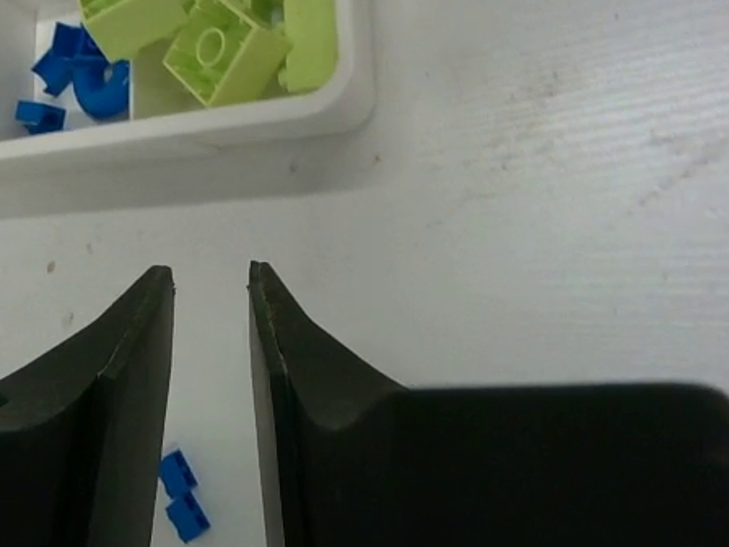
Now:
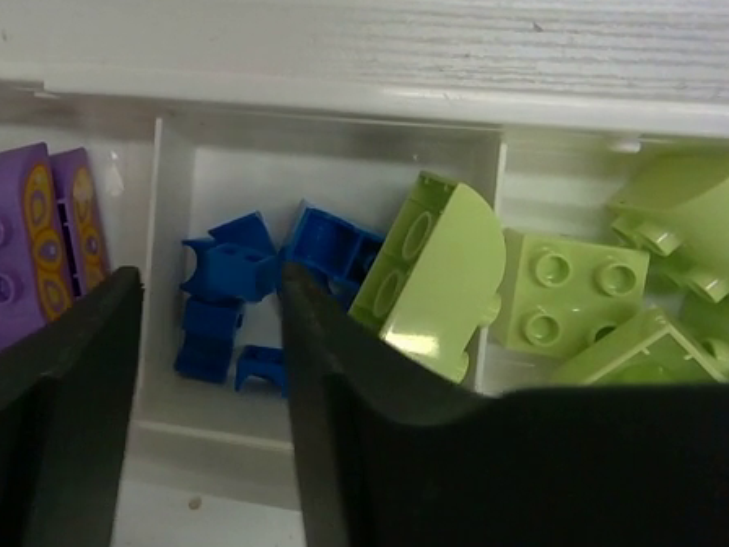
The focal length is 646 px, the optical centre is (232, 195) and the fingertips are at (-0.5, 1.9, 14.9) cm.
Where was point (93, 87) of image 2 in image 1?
out of view
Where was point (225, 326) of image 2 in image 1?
[43, 110]
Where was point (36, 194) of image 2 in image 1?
out of view
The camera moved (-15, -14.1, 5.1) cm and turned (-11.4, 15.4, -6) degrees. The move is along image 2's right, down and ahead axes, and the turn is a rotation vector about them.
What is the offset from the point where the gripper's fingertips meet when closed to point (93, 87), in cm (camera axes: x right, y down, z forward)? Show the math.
Match in image 1: out of view, so can't triangulate
Estimated depth ≈ 15.3 cm
Right of the camera = (x - centre x) * depth / focal length = (93 - 232) * 15.3 / 646 = -3.3 cm
Down from the camera = (y - centre y) * depth / focal length = (87 - 195) * 15.3 / 646 = -2.6 cm
From the fingertips = (right, down, depth) - fingertips = (-3.3, -2.6, 15.3) - (-0.5, 1.9, 14.9) = (-2.8, -4.5, 0.4) cm
Between the fingers? no
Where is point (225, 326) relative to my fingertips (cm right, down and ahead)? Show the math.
Match in image 1: (43, 110)
Lens distortion: small
With the camera's turn undone = (43, 110) rotated by (11.4, -15.4, 6) degrees = (-165, -81)
Parallax in y = -81 - 326 = -407 px
Pixels from centre = -81 - 195 = -276 px
Depth = (focal length * move down - pixels from centre * move ahead) / parallax = (646 * (-14.1) - (-276) * 5.1) / (-407) = (-9108.6 - (-1407.6)) / (-407) = -7701 / (-407) = 18.9 cm
Right of the camera = (x - centre x) * depth / focal length = (225 - 232) * 18.9 / 646 = -0.2 cm
Down from the camera = (y - centre y) * depth / focal length = (326 - 195) * 18.9 / 646 = 3.8 cm
From the fingertips = (right, down, depth) - fingertips = (-0.2, 3.8, 18.9) - (-0.5, 1.9, 14.9) = (0.3, 1.9, 4.0) cm
Between the fingers? no
